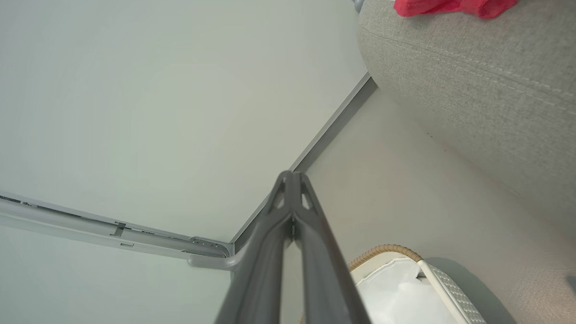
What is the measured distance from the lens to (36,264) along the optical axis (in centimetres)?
60.0

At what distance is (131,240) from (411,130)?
3.105ft

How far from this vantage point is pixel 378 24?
300 mm

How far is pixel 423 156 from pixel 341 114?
0.295 metres

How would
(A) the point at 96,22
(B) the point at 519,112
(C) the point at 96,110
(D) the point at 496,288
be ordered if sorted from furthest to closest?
(C) the point at 96,110
(A) the point at 96,22
(D) the point at 496,288
(B) the point at 519,112

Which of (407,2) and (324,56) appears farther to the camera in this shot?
(324,56)

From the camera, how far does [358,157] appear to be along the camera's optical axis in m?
0.704

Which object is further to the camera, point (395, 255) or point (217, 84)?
point (217, 84)

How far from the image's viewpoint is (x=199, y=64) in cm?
55.7

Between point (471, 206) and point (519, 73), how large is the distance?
1.193 feet

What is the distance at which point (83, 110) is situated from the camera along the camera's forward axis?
21.98 inches

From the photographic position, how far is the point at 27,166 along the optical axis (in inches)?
23.73

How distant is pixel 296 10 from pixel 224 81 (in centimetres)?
23.6

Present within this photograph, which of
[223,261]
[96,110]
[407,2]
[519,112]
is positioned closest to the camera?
[519,112]

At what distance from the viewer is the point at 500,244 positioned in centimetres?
37.8

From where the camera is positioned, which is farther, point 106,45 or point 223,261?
point 223,261

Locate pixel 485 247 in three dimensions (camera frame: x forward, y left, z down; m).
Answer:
(0.395, -0.332, 0.144)

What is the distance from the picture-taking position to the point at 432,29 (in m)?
0.221

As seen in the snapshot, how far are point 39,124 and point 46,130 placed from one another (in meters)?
0.020

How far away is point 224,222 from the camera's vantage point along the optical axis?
923 mm

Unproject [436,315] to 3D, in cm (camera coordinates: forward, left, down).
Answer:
(33.9, -21.5, 22.1)

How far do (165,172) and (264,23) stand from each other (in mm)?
512

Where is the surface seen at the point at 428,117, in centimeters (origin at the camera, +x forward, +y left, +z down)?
(29.0, -17.2, -5.5)
